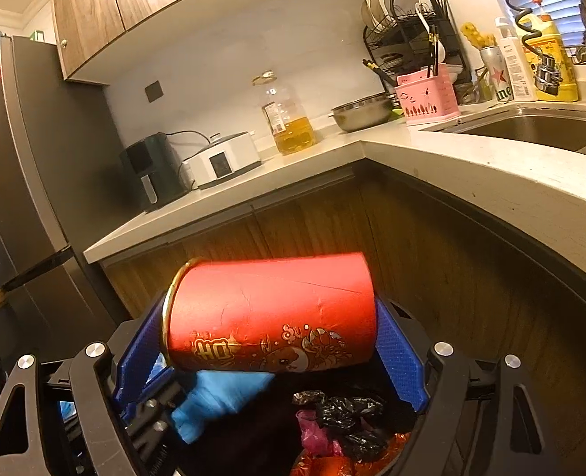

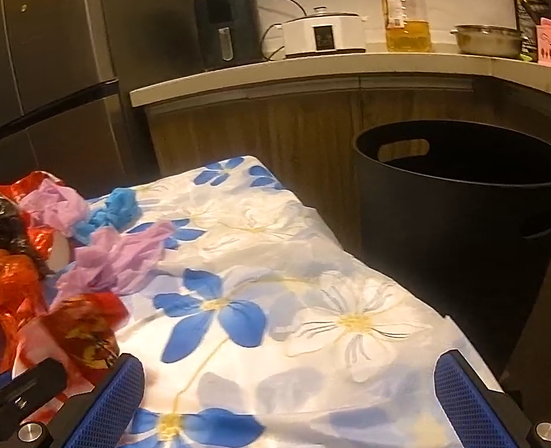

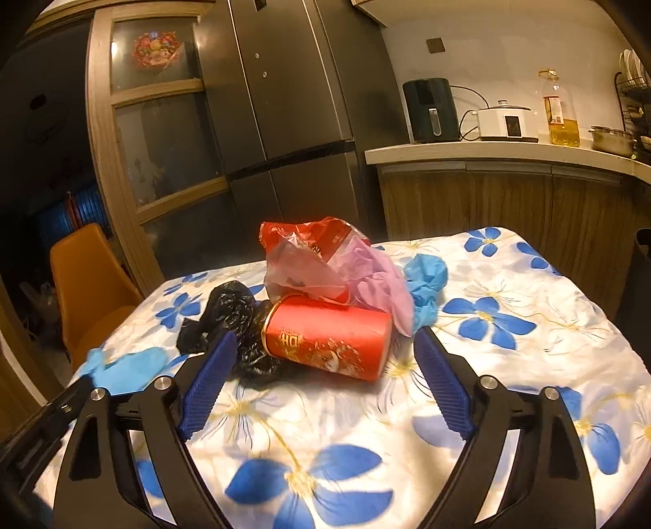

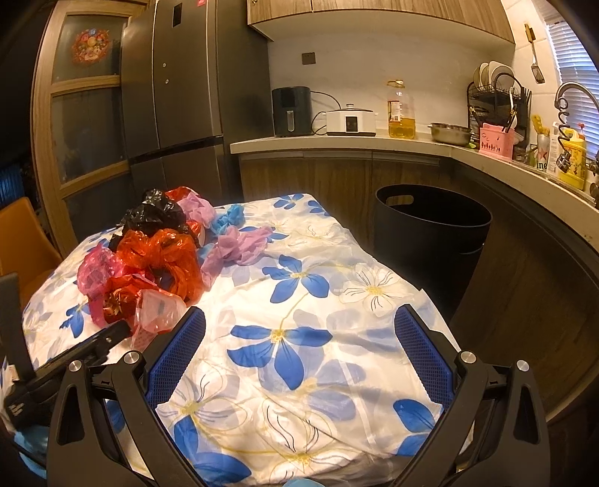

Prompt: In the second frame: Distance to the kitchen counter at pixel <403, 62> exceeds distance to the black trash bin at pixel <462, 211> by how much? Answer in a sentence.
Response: Measured from the camera, the kitchen counter at pixel <403, 62> sits behind the black trash bin at pixel <462, 211> by 52.7 cm.

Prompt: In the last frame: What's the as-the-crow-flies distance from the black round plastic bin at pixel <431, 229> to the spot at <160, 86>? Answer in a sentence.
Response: Measured in 3D, the distance from the black round plastic bin at pixel <431, 229> to the spot at <160, 86> is 125.4 cm.

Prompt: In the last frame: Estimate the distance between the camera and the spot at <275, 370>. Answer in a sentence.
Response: The range from the camera to the spot at <275, 370> is 19.9 cm.

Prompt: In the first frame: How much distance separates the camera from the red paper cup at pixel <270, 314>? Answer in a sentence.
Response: From where the picture was taken, the red paper cup at pixel <270, 314> is about 10.0 cm away.

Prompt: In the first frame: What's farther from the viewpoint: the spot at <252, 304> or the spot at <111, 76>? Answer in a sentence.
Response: For the spot at <252, 304> versus the spot at <111, 76>, the deeper object is the spot at <111, 76>.

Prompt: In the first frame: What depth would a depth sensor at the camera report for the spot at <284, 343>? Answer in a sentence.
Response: From the lens, the spot at <284, 343> is about 9.9 cm away.

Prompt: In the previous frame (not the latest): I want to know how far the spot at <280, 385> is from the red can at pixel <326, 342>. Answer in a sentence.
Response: The red can at pixel <326, 342> lies at a distance from the spot at <280, 385> of about 7.4 cm.

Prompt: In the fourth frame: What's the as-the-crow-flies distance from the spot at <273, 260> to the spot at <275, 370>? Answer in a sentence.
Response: The distance of the spot at <273, 260> from the spot at <275, 370> is about 17.9 cm.

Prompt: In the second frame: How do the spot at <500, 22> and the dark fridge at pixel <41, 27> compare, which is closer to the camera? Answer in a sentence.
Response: Between the spot at <500, 22> and the dark fridge at pixel <41, 27>, the one more in the foreground is the dark fridge at pixel <41, 27>.

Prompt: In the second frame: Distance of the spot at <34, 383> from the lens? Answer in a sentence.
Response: From where the picture was taken, the spot at <34, 383> is about 12.3 cm away.

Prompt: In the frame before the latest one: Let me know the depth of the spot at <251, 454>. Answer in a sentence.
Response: The z-distance from the camera to the spot at <251, 454> is 13.7 cm.

